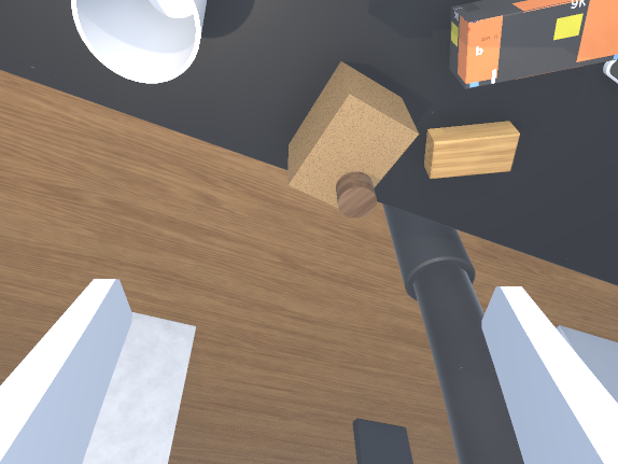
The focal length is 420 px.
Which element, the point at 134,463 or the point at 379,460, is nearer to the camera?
the point at 134,463

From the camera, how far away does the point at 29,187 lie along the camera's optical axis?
1374 millimetres

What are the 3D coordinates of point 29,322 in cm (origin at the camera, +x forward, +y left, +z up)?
(183.2, 121.8, -39.3)

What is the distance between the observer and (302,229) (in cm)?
153.2

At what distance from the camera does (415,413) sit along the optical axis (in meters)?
2.499

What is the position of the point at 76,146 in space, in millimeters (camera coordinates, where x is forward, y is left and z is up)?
(1281, 711, 260)

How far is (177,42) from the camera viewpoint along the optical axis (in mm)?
312

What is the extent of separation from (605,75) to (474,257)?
133.6 cm

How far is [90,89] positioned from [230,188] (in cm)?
101.9

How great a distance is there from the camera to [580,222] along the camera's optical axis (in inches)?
20.20

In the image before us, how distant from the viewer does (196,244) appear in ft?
5.130

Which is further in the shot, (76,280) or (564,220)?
(76,280)

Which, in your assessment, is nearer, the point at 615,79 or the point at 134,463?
the point at 615,79

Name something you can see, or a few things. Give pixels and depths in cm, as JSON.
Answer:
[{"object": "box", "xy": [349, 135], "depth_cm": 34.4}, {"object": "cup", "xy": [141, 18], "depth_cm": 31.8}, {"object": "block", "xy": [471, 150], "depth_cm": 40.8}, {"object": "cylinder", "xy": [355, 195], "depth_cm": 35.5}]

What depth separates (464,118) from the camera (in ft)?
1.372

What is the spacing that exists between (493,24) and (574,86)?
14.2 centimetres

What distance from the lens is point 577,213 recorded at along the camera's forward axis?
504mm

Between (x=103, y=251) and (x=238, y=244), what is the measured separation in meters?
0.504
